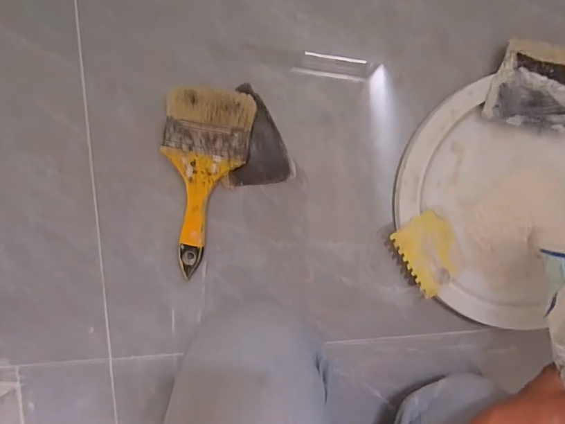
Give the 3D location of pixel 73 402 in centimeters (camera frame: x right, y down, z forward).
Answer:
(-26.2, 23.9, 53.0)

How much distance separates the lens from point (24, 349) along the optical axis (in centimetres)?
51.8

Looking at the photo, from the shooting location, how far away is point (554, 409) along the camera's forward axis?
355mm

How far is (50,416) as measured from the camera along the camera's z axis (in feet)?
1.729

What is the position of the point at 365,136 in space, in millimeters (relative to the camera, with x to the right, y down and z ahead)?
(99, -91, 508)

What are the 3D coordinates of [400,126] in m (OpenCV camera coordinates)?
(0.142, -0.103, 0.508)

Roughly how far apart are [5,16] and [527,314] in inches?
27.34

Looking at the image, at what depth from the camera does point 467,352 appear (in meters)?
0.539

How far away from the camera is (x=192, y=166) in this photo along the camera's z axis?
479 millimetres

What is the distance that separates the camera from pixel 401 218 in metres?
0.499

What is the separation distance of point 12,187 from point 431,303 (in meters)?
0.516

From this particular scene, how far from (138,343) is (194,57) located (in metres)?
0.346

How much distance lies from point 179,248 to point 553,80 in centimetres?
47.5

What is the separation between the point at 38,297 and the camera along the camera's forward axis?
0.512 m

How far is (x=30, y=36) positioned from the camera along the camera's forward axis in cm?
47.2

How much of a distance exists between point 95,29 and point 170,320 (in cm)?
34.7

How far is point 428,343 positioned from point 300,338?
0.643ft

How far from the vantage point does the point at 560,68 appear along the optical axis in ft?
1.604
